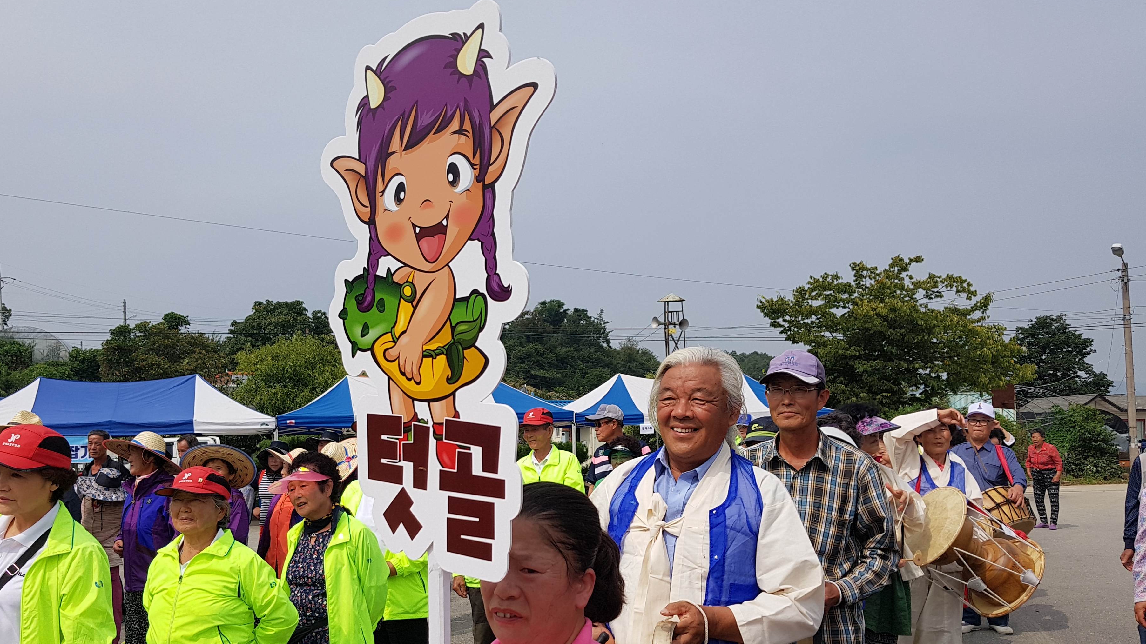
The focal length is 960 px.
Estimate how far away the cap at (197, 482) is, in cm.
327.0
